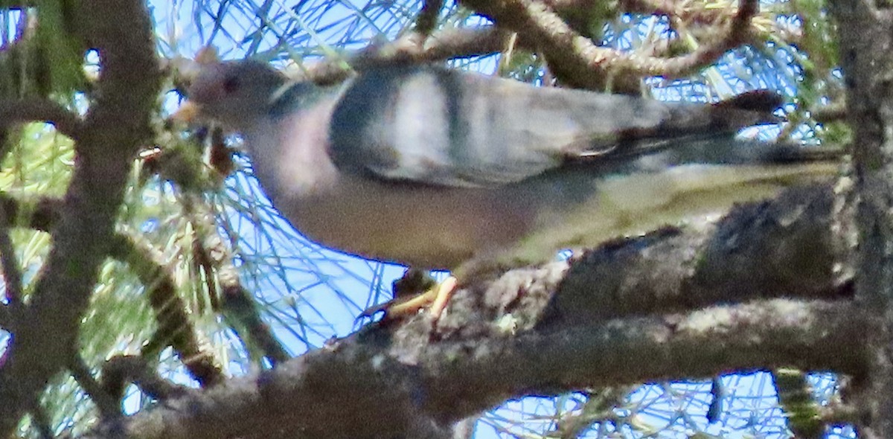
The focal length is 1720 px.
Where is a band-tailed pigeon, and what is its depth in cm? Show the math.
Position in the image: (487, 159)
Edge pixels: (188, 97), (831, 172)
Span in the image = sqrt((831 - 188)^2 + (172 - 97)^2) = 647 px
Actual span: about 33.5 cm
Distance = focal length * actual span / span in the image = 1720 * 33.5 / 647 = 89.1 cm
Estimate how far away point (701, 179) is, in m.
0.871
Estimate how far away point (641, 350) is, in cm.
68.9
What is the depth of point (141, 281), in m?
0.852
